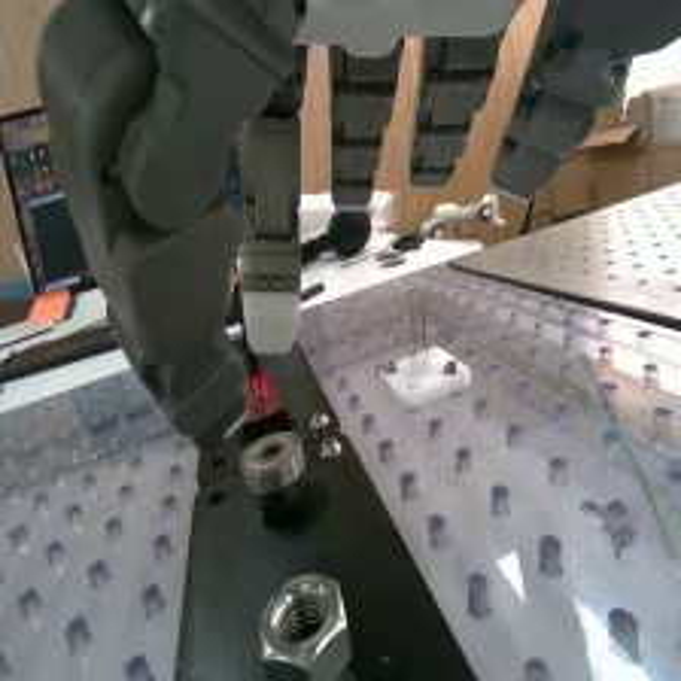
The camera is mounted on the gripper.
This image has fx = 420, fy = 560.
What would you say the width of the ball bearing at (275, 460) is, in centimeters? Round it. 2 centimeters.
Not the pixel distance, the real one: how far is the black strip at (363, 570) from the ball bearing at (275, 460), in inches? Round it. 2 inches.
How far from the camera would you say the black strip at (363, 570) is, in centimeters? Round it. 12 centimeters.
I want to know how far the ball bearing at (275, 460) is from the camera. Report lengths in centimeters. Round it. 15 centimeters.
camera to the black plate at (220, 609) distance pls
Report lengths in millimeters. 122 millimeters.
